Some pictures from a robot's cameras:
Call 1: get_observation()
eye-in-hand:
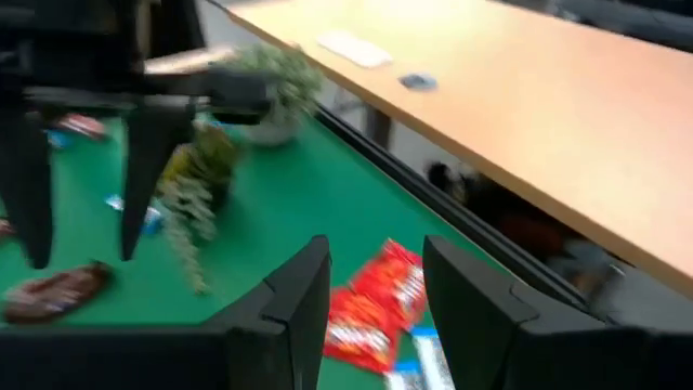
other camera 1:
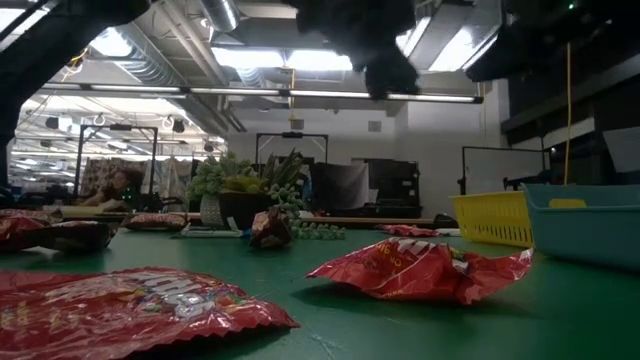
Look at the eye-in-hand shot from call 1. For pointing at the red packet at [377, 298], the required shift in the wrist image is down.
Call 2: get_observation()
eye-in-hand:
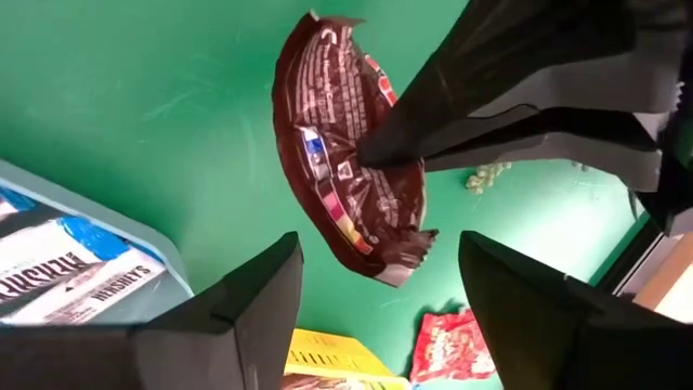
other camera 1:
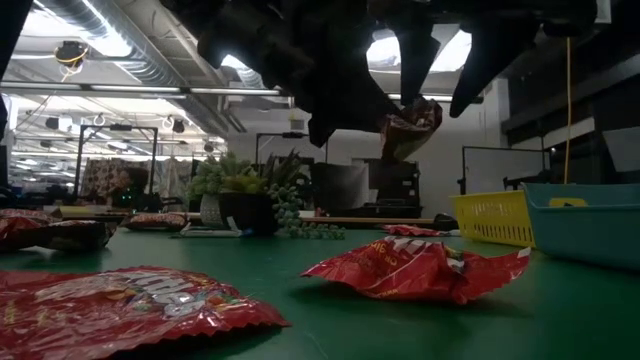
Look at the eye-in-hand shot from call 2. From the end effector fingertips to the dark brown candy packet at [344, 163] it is 31 mm.
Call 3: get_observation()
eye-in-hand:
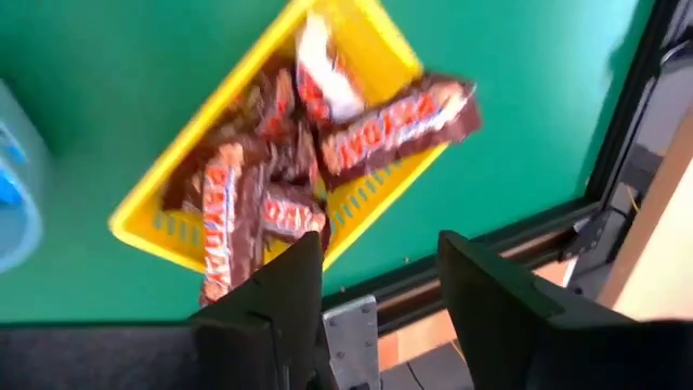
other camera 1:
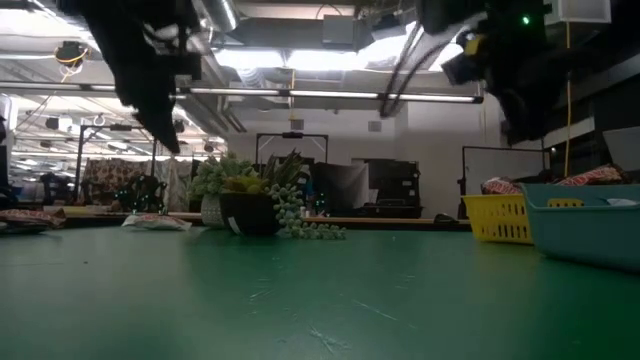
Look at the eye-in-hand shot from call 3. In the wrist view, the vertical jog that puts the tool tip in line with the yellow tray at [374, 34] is 68 mm up.
